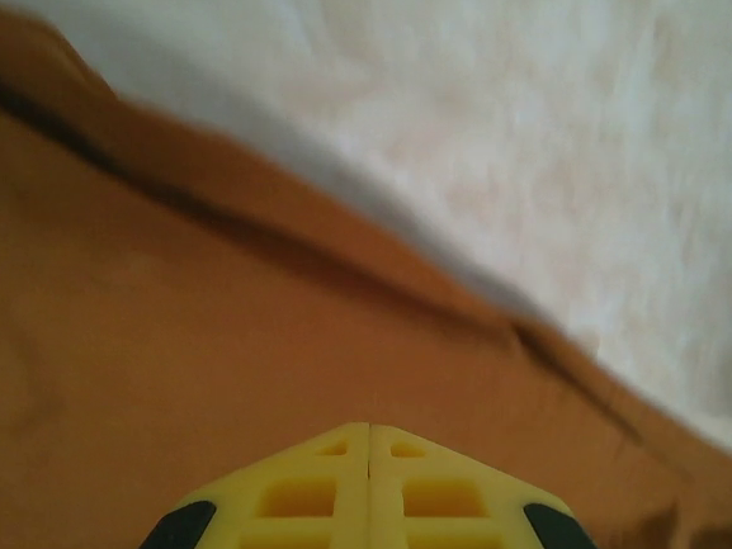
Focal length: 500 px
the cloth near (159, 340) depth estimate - 17.7 cm.
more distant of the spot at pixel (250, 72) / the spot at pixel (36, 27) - The spot at pixel (250, 72).
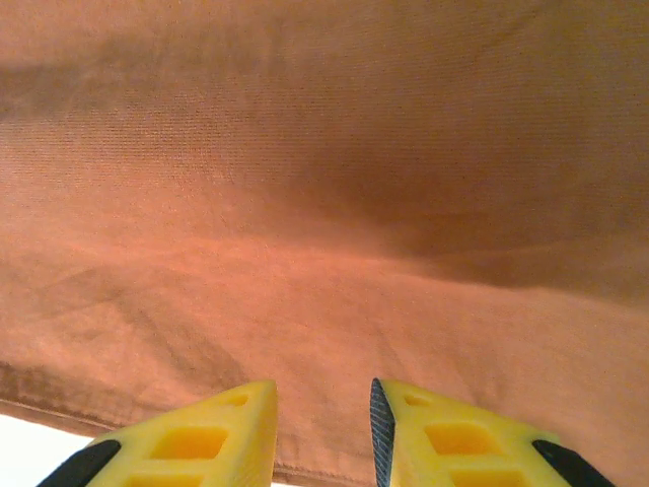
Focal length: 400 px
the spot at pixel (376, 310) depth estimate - 13.1 cm.
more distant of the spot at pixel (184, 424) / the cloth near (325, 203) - The cloth near (325, 203).
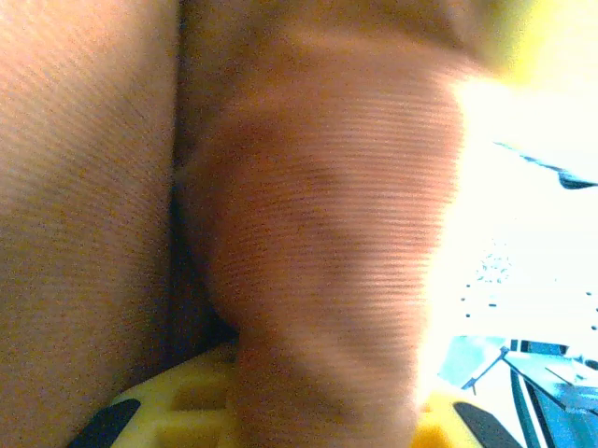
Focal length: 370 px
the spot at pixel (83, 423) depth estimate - 6.2 cm.
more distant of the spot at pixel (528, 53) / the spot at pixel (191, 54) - The spot at pixel (191, 54).
